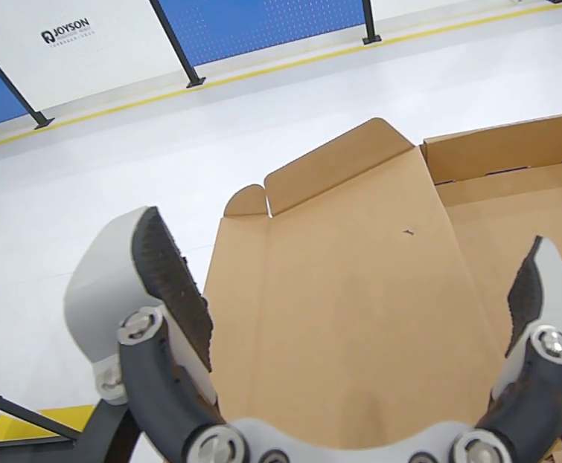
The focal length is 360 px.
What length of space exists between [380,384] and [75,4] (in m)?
3.168

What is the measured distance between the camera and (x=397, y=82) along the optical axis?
6.602 ft

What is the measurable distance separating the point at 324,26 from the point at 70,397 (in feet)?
8.813

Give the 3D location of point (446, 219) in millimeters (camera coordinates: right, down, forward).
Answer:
(144, -10, 295)

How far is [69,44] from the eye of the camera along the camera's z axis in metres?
2.708

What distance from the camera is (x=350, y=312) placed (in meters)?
0.303

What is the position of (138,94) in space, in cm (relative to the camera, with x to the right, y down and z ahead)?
(-110.7, -107.3, 292.8)

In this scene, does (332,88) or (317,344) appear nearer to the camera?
(317,344)

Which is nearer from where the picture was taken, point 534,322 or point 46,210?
point 534,322

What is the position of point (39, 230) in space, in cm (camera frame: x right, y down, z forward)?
(-122.2, -0.9, 200.0)

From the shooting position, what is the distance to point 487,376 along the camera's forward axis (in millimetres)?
209

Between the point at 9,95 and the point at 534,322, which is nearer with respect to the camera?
the point at 534,322

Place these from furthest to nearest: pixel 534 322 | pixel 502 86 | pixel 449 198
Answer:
pixel 502 86 → pixel 449 198 → pixel 534 322

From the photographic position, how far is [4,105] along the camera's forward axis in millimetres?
2999

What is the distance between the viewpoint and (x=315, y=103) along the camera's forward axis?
2.095 meters

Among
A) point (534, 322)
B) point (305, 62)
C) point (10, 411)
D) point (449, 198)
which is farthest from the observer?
point (305, 62)

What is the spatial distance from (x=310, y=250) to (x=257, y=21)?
2.726 m

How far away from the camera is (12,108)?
9.890 feet

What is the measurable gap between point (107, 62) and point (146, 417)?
3273mm

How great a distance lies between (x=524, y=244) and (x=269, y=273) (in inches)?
10.49

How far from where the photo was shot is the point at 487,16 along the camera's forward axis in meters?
2.308

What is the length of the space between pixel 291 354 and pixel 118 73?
312.8 centimetres

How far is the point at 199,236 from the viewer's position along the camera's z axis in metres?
1.591
